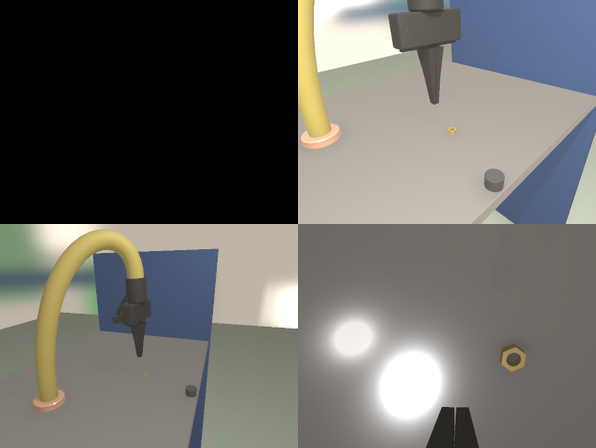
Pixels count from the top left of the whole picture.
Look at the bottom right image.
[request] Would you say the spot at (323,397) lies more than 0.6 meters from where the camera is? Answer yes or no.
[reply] No
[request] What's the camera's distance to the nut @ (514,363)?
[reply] It's roughly 0.219 meters from the lens.
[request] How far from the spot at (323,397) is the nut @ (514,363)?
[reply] Best guess: 0.179 meters.
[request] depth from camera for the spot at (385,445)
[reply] Maybe 0.257 meters.
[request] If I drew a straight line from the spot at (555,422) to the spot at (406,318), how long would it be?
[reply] Best guess: 0.168 meters.
